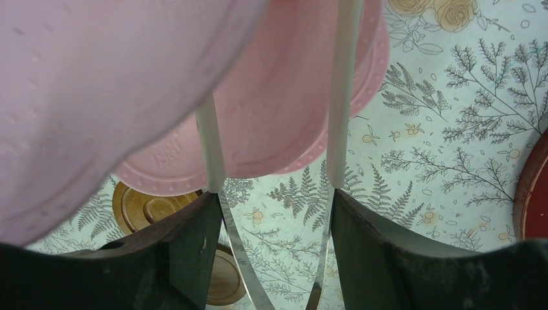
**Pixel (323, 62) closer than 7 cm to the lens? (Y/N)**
N

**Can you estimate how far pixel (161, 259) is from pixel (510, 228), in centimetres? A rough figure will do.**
Roughly 34 cm in a straight line.

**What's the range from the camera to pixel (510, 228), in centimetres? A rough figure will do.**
I'd say 28 cm.

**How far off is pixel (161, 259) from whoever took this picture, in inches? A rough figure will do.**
Its depth is about 3 in.

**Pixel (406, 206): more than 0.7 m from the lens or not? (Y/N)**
N

